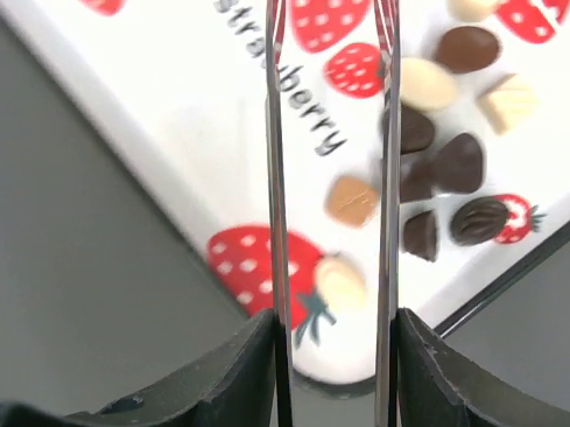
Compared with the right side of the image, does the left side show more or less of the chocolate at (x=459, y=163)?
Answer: less
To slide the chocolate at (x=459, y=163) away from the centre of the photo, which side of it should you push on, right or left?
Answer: left
